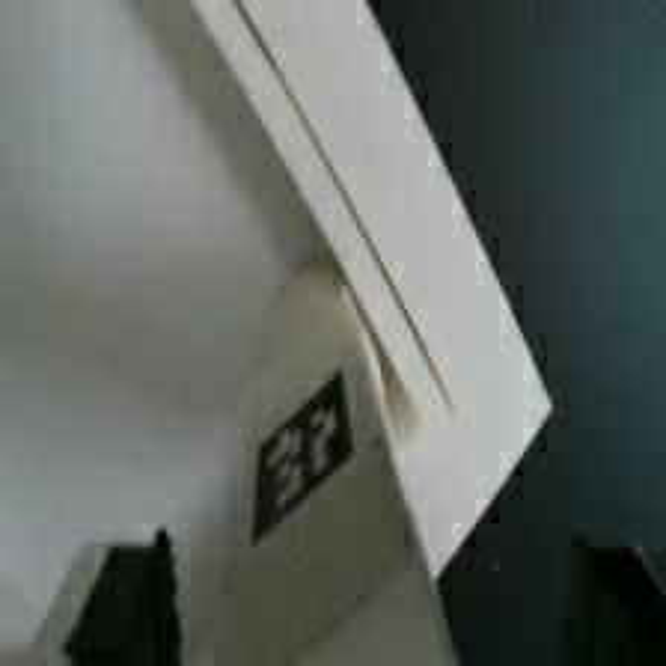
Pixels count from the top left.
(1) What is the true 3D distance from the surface at (46, 111) to the surface at (188, 221) in m? Just the number.
Solution: 0.040
(2) What is the true 3D distance from the surface at (599, 486) to the surface at (545, 533) in m? Just the number.
Solution: 0.022
(3) What is the true 3D distance from the surface at (188, 349) to the surface at (426, 376) in m? Just the number.
Solution: 0.073
(4) Quick one: depth of the surface at (599, 486) in m? Just the number.
Solution: 0.177
(5) how far away is the surface at (495, 301) from the camera in this shot
In m, please. Just the number.
Solution: 0.126
